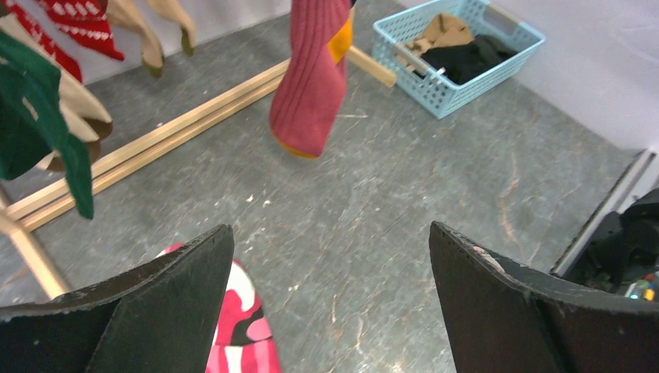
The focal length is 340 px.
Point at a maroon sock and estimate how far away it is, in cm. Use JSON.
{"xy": [311, 86], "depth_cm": 32.5}
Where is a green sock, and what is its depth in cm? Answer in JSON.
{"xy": [42, 109], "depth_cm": 23.7}
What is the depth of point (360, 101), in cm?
61.5
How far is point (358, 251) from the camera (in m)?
0.455
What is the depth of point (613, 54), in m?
0.599
